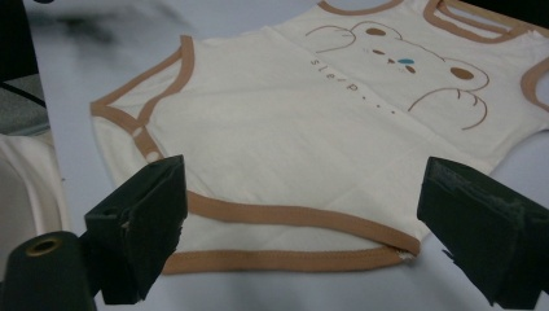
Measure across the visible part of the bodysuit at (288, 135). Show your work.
True size ≈ 33.6 cm
Edges: (96, 139), (534, 132)
Size in pixels = √((534 − 96)² + (139 − 132)²) = 438 px
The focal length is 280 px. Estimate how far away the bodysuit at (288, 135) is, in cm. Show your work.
Depth = focal length × true size / size in pixels = 280 × 33.6 / 438 = 21.5 cm
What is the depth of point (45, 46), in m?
0.315
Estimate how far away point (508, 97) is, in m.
0.249
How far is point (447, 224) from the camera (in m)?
0.081
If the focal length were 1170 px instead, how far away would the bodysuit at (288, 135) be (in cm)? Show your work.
Depth = focal length × true size / size in pixels = 1170 × 33.6 / 438 = 89.8 cm
